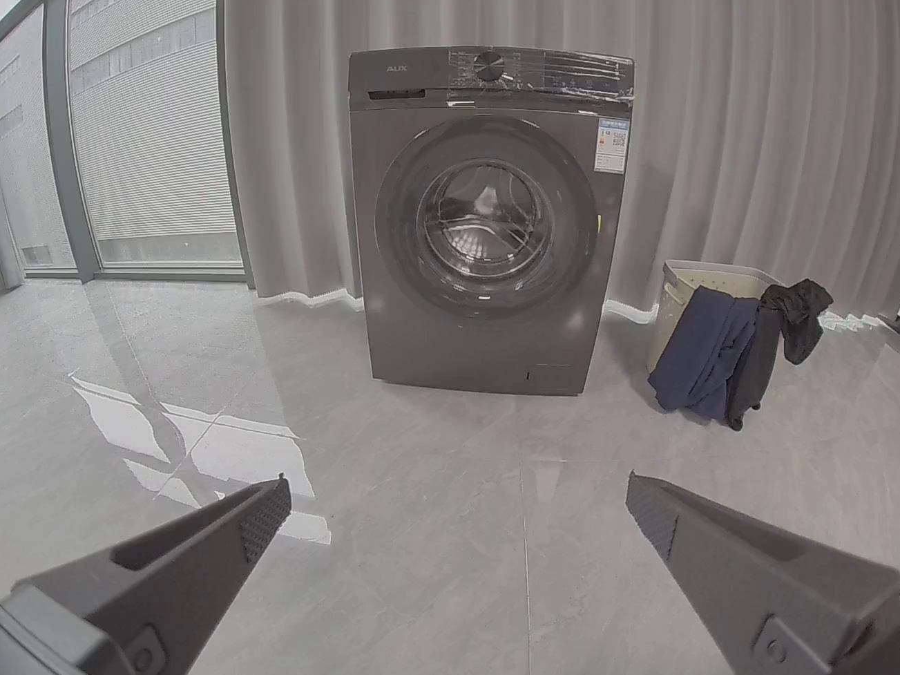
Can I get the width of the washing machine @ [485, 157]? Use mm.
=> About 591 millimetres.
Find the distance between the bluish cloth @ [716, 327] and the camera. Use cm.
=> 75.1 centimetres or so.
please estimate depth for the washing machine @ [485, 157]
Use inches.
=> It's about 28.3 inches away.
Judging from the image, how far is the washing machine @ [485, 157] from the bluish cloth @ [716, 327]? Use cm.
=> Somewhere around 67.5 centimetres.
